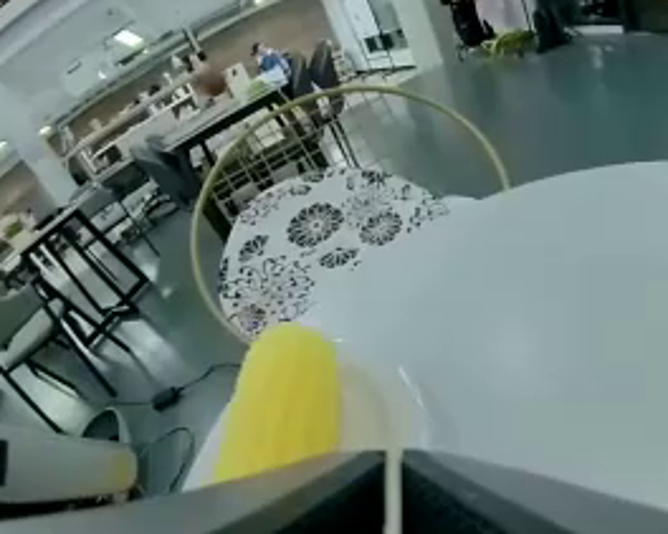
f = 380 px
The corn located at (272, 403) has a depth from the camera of 15.0 centimetres.
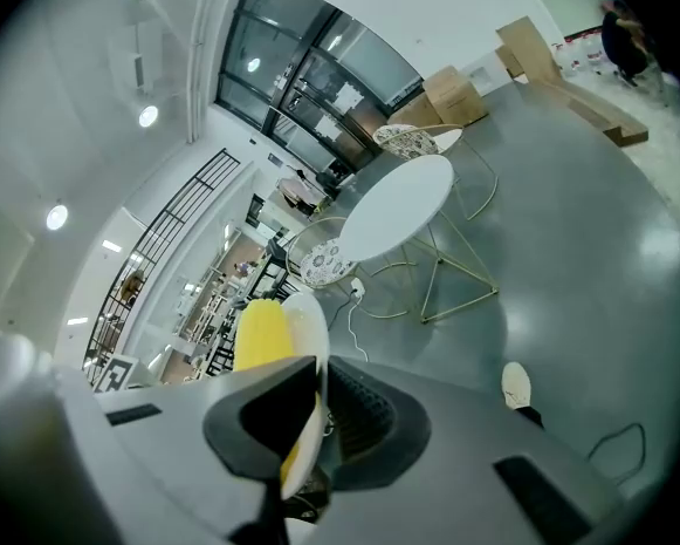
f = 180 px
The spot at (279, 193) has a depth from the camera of 504.0 centimetres.
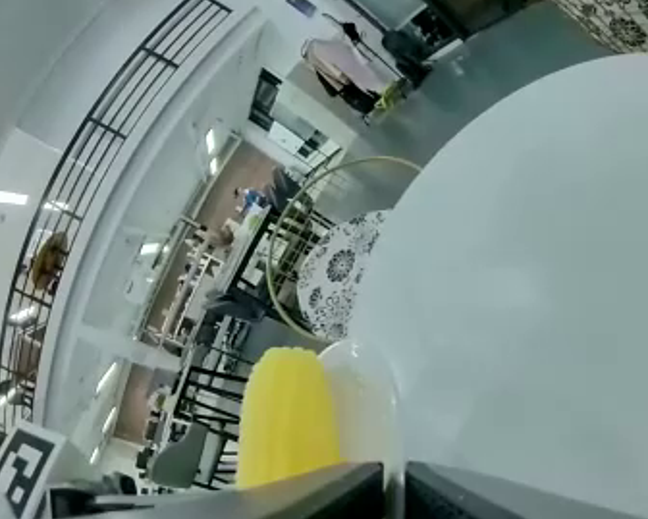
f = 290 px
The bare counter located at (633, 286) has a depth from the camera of 11.3 centimetres.
